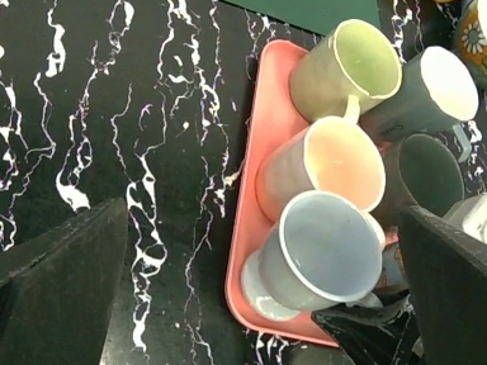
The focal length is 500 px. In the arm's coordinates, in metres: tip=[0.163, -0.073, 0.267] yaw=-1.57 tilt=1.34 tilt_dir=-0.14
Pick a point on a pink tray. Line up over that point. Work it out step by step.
Pink tray: at (245, 214)
Where the gripper would land: (83, 314)
Error right in the image ≈ 0.127 m
Error up in the image ≈ 0.096 m
Image right, in the arm's axes = (cos(yaw), sin(yaw)) = (cos(-1.57), sin(-1.57)) = (0.001, -1.000)
Image up, in the arm's axes = (-sin(yaw), cos(yaw)) = (1.000, 0.001)
Move = error right × image right + error up × image up = 0.127 × (0.001, -1.000) + 0.096 × (1.000, 0.001) = (0.096, -0.127) m
Goal = tip + move = (0.163, -0.073) + (0.096, -0.127) = (0.259, -0.200) m
Distance to move = √(0.096² + (-0.127)²) = 0.159 m
Lined up to begin with (within 0.02 m)? 0.159 ≥ 0.02, so no
